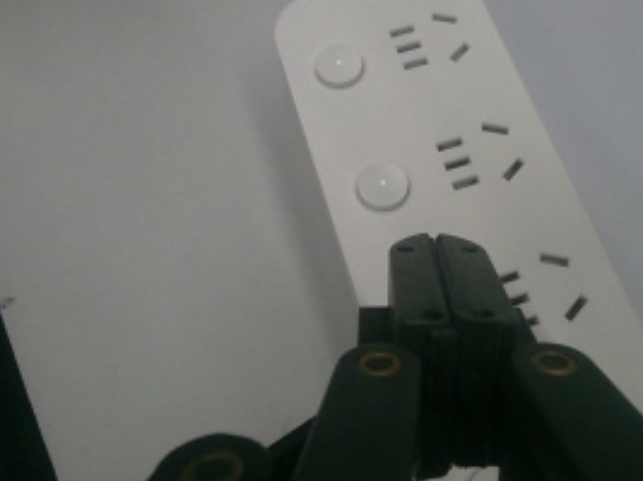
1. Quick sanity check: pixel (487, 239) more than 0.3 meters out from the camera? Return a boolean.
False
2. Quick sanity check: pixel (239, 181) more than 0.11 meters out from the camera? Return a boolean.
True
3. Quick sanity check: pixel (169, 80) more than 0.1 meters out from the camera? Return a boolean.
True
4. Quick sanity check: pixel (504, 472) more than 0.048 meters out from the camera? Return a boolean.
True
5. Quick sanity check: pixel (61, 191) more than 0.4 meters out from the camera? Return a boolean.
False
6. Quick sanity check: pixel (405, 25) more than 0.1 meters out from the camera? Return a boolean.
True
